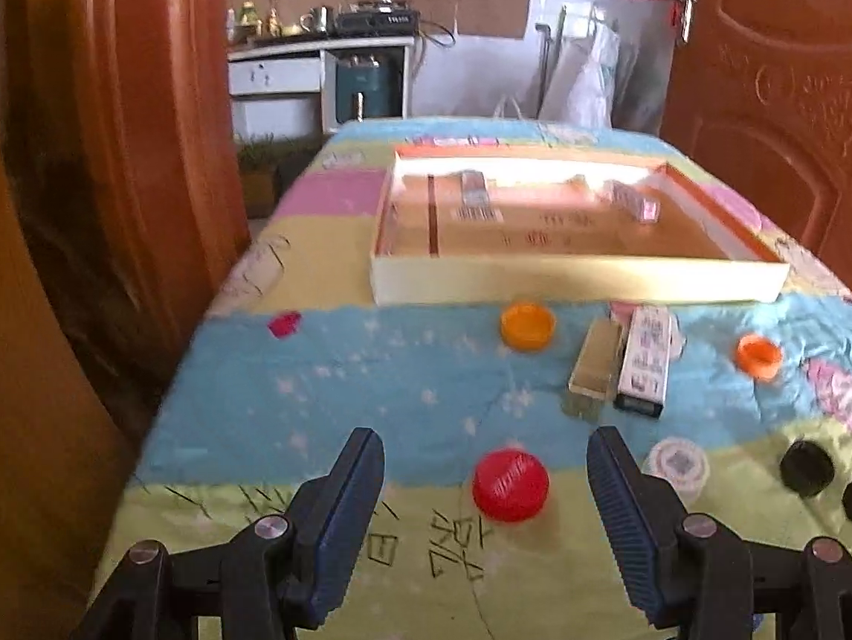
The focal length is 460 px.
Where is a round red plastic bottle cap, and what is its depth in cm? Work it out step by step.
Location: (511, 481)
Endpoints: (472, 485), (549, 485)
Size in the image = 549 - 472 = 77 px
True size ≈ 3.0 cm
Distance from the camera = focal length · true size / size in the image = 460 · 3.0 / 77 = 17.9 cm
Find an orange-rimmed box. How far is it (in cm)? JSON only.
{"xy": [544, 233], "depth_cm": 34.9}
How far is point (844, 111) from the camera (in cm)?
52.1
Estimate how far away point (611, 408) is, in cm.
21.8
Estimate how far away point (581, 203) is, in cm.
40.7
